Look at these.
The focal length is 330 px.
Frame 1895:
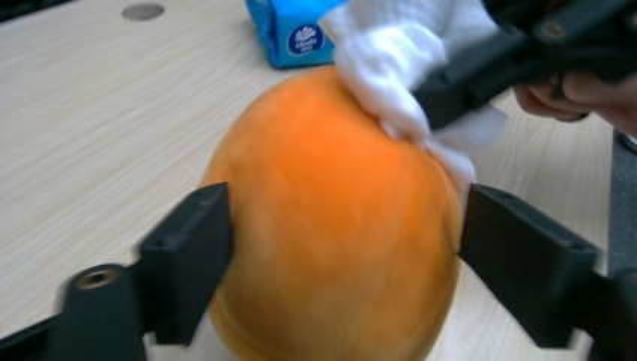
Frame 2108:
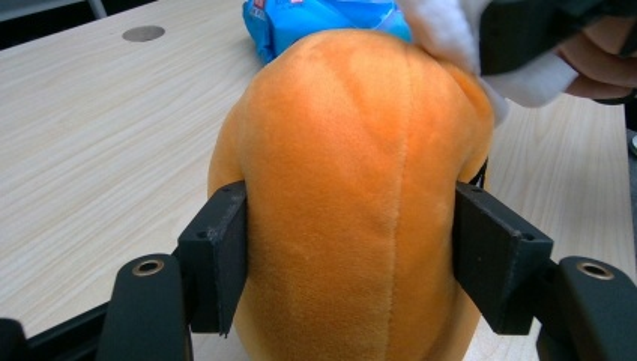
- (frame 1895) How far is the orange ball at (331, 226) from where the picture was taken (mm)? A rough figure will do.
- About 94 millimeters.
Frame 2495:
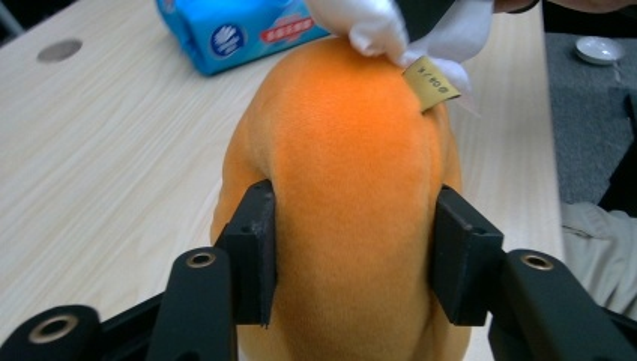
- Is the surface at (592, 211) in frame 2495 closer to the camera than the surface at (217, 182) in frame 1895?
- No.
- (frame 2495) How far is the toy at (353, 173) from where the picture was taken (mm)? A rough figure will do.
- About 81 millimeters.
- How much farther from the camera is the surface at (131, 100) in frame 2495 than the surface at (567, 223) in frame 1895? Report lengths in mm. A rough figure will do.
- 82 millimeters.
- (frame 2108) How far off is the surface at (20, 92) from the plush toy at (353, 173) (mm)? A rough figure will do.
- About 379 millimeters.
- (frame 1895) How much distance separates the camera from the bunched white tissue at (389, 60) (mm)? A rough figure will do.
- About 98 millimeters.
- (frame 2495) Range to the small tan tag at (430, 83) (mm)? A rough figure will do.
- About 86 millimeters.
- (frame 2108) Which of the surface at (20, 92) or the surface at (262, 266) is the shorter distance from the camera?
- The surface at (262, 266).
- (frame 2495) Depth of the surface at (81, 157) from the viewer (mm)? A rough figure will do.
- About 269 millimeters.
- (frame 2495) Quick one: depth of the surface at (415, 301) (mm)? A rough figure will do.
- About 83 millimeters.
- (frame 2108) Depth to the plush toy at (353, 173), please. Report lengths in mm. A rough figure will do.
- About 75 millimeters.
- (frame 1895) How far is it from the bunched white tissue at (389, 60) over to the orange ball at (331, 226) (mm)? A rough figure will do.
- About 52 millimeters.
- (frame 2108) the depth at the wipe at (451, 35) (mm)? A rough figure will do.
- About 93 millimeters.
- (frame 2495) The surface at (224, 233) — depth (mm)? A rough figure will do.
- About 70 millimeters.
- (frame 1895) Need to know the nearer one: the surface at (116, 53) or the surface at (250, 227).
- The surface at (250, 227).
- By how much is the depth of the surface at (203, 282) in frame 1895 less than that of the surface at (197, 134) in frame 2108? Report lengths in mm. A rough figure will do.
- 197 millimeters.
